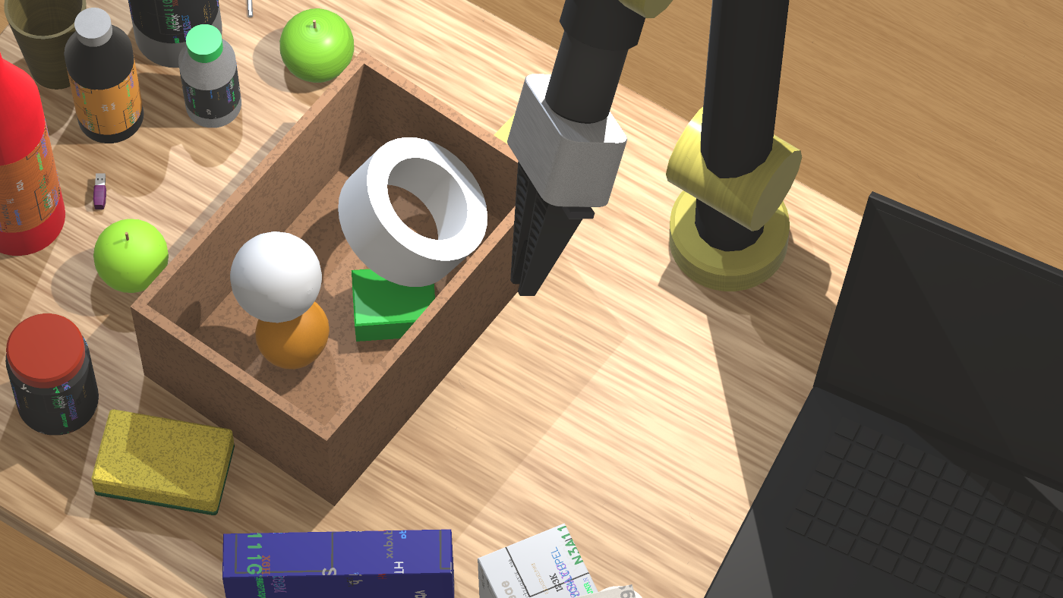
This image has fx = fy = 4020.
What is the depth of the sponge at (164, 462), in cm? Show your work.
Physical size: about 10.6 cm
Edge pixels: (99, 451), (227, 473)
Size in pixels = sqrt((227 - 99)^2 + (473 - 451)^2) = 130 px
Depth = focal length * physical size / size in pixels = 4020 * 10.6 / 130 = 327.8 cm
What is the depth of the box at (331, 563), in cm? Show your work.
Physical size: about 18.0 cm
Edge pixels: (222, 563), (452, 563)
Size in pixels = 452 - 222 = 230 px
Depth = focal length * physical size / size in pixels = 4020 * 18.0 / 230 = 314.6 cm
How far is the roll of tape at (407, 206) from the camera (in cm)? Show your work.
Physical size: about 11.2 cm
Edge pixels: (365, 162), (460, 261)
Size in pixels = sqrt((460 - 365)^2 + (261 - 162)^2) = 137 px
Depth = focal length * physical size / size in pixels = 4020 * 11.2 / 137 = 328.6 cm
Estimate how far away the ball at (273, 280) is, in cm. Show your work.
Physical size: about 7.3 cm
Edge pixels: (255, 317), (296, 236)
Size in pixels = sqrt((296 - 255)^2 + (317 - 236)^2) = 91 px
Depth = focal length * physical size / size in pixels = 4020 * 7.3 / 91 = 322.5 cm
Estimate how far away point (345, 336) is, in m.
3.326
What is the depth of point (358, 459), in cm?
324.0
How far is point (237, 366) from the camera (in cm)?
331.4
